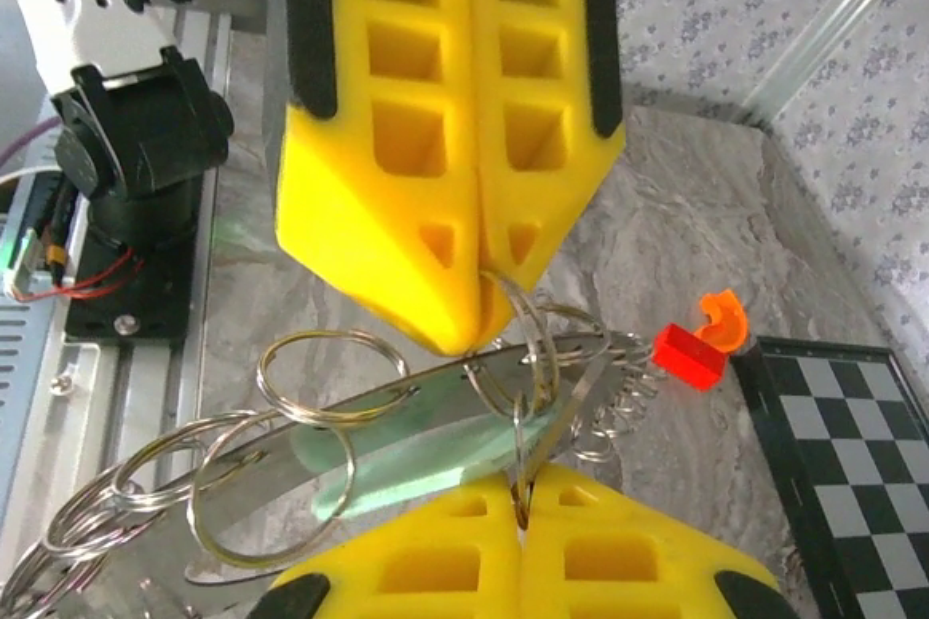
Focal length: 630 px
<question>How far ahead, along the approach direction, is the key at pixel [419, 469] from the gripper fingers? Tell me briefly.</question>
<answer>Estimated 1.1 cm.</answer>
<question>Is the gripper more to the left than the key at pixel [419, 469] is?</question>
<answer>Nope.</answer>
